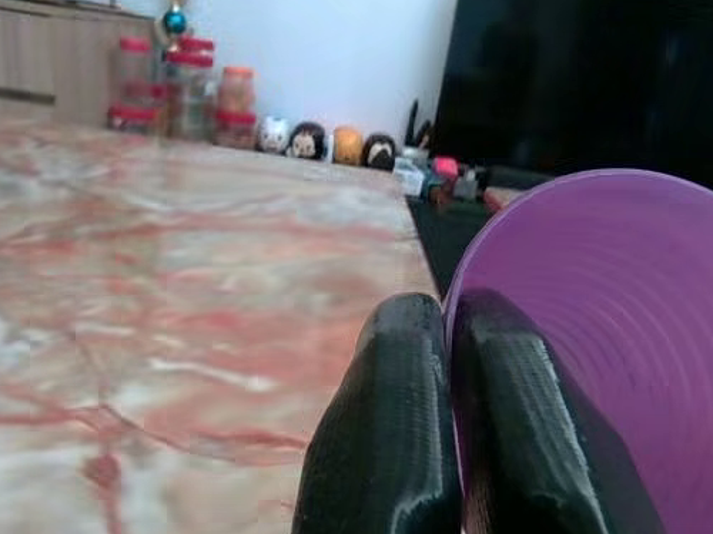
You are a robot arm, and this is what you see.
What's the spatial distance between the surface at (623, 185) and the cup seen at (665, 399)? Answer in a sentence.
In the real scene, the surface at (623, 185) and the cup seen at (665, 399) are separated by 5.0 centimetres, point to point.
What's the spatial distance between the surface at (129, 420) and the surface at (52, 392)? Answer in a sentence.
In the real scene, the surface at (129, 420) and the surface at (52, 392) are separated by 4.8 centimetres, point to point.
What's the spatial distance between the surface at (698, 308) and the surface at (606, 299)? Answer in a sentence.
In the real scene, the surface at (698, 308) and the surface at (606, 299) are separated by 1.9 centimetres, point to point.
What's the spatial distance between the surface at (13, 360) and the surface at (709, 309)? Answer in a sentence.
In the real scene, the surface at (13, 360) and the surface at (709, 309) are separated by 33.9 centimetres, point to point.
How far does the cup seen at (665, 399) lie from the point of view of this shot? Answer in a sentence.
The depth of the cup seen at (665, 399) is 12.1 centimetres.
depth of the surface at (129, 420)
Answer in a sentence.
The surface at (129, 420) lies at roughly 29.1 centimetres from the camera.
